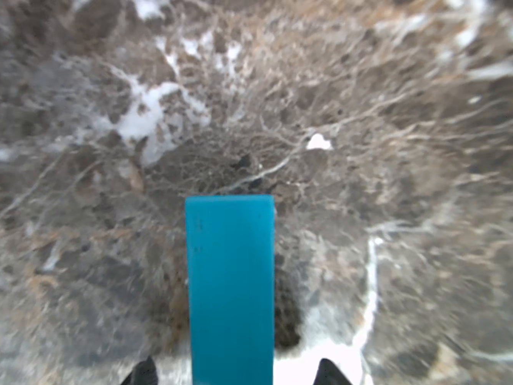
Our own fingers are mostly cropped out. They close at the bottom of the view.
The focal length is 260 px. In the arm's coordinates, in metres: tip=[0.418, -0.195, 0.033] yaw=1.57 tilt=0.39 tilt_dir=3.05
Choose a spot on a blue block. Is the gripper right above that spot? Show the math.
Blue block: at (230, 300)
Where the gripper would land: (230, 370)
Offset right in the picture ≈ 0.000 m
Offset up in the picture ≈ 0.028 m
Picture right, in the arm's axes = (cos(yaw), sin(yaw)) = (cos(1.57), sin(1.57)) = (0.001, 1.000)
Picture up, in the arm's axes = (-sin(yaw), cos(yaw)) = (-1.000, 0.001)
Move = offset right × picture right + offset up × picture up = 0.000 × (0.001, 1.000) + 0.028 × (-1.000, 0.001) = (-0.028, 0.000) m
New position = tip + move = (0.418, -0.195) + (-0.028, 0.000) = (0.390, -0.195) m
Length of the move = √((-0.028)² + 0.000²) = 0.028 m
Lined up (within 0.02 m)? 0.028 ≥ 0.02, so no
